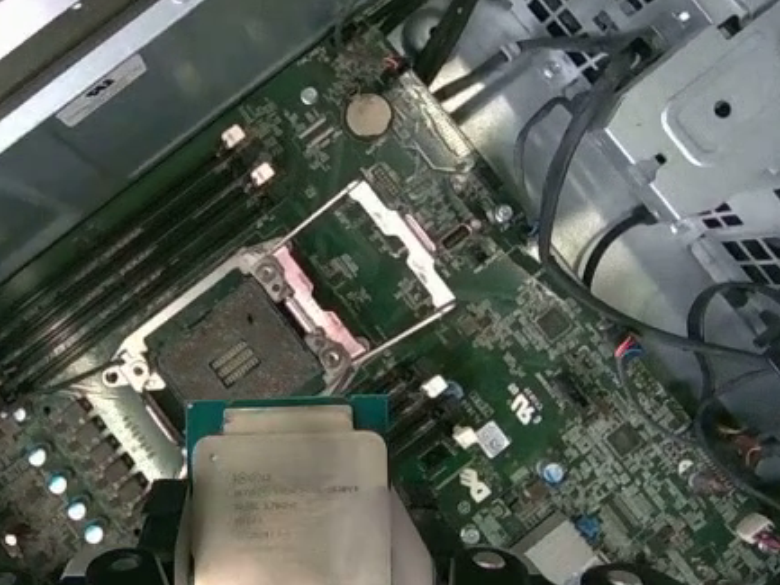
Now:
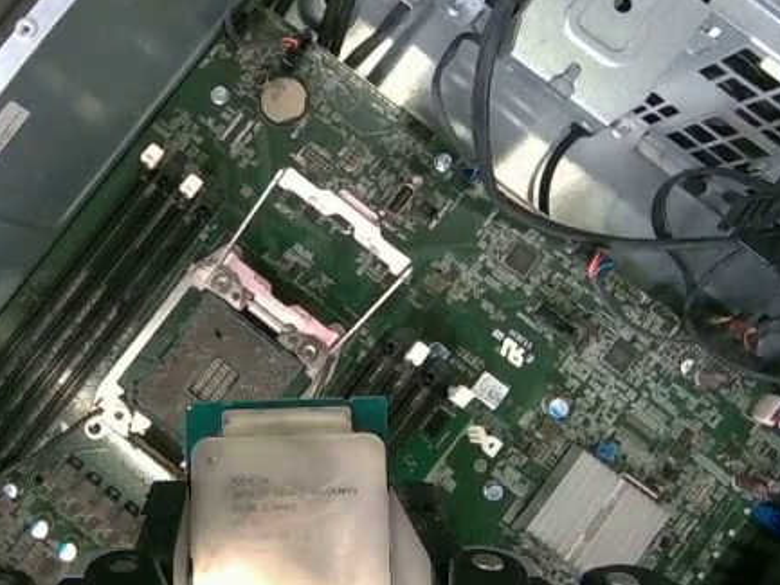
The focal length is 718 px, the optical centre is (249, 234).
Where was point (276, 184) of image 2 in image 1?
[347, 193]
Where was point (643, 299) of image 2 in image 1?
[660, 392]
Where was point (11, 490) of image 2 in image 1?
[20, 414]
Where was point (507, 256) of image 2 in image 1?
[540, 317]
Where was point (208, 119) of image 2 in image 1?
[291, 115]
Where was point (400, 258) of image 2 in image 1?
[446, 292]
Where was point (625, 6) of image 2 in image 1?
[724, 112]
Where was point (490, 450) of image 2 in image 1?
[477, 496]
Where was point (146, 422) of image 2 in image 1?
[162, 383]
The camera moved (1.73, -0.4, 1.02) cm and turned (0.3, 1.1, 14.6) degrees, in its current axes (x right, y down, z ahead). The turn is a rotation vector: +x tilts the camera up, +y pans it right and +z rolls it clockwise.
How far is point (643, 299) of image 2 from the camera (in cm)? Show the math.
In image 1: (660, 392)
Lens distortion: small
With the camera's turn undone = (660, 392) rotated by (-0.3, -1.1, -14.6) degrees = (669, 288)
Disparity in x = 669 - 643 = 26 px
Pixels from centre = 669 - 249 = 420 px
Depth = (focal length * move right - pixels from centre * move ahead) / disparity = (718 * 1.73 - 420 * 1.02) / 26 = (1242.14 - 428.4) / 26 = 813.74 / 26 = 31.3 cm
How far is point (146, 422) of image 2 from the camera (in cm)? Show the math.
In image 1: (162, 383)
Lens distortion: small
With the camera's turn undone = (162, 383) rotated by (-0.3, -1.1, -14.6) degrees = (189, 406)
Disparity in x = 189 - 146 = 43 px
Pixels from centre = 189 - 249 = -60 px
Depth = (focal length * move right - pixels from centre * move ahead) / disparity = (718 * 1.73 - (-60) * 1.02) / 43 = (1242.14 - (-61.2)) / 43 = 1303.34 / 43 = 30.3 cm
